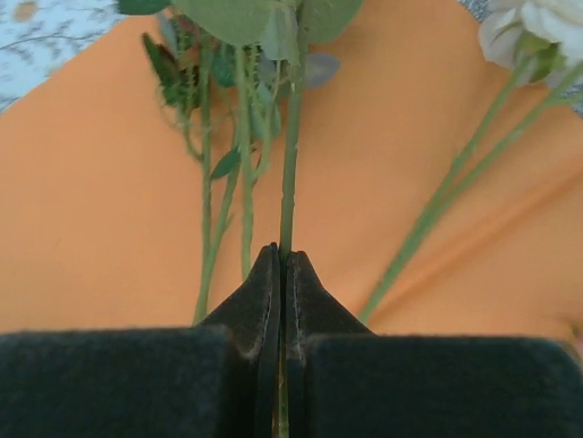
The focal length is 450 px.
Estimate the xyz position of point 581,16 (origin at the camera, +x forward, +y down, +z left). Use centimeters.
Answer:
(21.4, -10.0, -14.3)

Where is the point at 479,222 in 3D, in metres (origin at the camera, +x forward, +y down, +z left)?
(0.255, 0.002, -0.107)

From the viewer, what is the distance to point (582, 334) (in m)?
0.235

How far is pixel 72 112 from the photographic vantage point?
32.8cm

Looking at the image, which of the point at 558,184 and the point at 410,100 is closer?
the point at 558,184

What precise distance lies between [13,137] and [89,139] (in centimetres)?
6.8

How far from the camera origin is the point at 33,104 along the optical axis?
0.337 meters

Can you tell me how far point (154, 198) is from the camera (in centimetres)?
30.2

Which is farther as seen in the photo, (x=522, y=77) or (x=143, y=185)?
(x=143, y=185)

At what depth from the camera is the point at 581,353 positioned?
21.7cm

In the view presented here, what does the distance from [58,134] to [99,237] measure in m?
0.088

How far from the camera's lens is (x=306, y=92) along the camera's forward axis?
0.290 meters

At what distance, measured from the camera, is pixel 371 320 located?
0.852 feet

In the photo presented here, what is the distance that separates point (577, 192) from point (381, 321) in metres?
0.131

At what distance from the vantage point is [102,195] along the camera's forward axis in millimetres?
311

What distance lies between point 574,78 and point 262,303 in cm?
23.5

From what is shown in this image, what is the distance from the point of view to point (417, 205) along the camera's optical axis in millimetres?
263

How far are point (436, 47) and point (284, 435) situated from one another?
0.263 metres

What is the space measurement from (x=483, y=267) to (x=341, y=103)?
130 mm

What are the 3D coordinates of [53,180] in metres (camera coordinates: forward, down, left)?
(0.322, -0.028, 0.173)

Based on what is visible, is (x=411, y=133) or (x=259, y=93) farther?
(x=411, y=133)

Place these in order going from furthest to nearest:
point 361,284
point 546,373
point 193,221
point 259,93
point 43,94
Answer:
point 43,94, point 193,221, point 361,284, point 259,93, point 546,373

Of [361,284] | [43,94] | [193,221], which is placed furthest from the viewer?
[43,94]
